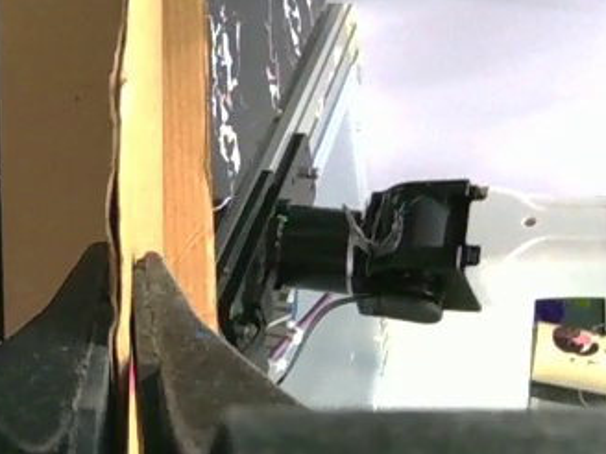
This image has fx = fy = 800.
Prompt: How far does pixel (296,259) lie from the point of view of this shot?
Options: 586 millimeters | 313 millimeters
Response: 586 millimeters

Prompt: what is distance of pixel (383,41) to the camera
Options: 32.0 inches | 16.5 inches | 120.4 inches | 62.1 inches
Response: 32.0 inches

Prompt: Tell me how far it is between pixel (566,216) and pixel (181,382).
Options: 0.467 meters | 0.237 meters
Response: 0.467 meters

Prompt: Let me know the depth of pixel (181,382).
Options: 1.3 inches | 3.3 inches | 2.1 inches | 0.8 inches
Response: 3.3 inches

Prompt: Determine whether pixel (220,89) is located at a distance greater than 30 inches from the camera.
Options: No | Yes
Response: No

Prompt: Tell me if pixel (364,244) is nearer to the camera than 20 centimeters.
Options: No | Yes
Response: No

